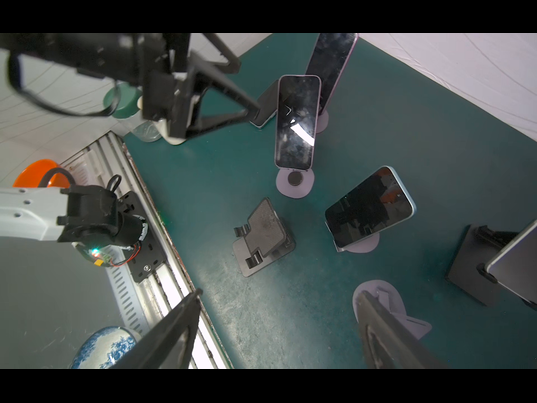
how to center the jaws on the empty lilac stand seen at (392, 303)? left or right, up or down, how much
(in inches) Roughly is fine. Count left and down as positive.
(-8, +8)

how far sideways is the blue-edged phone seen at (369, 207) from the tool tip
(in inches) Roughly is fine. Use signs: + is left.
-5

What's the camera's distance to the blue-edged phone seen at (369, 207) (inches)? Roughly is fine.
11

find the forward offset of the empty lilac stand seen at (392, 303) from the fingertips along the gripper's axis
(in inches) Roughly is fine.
6

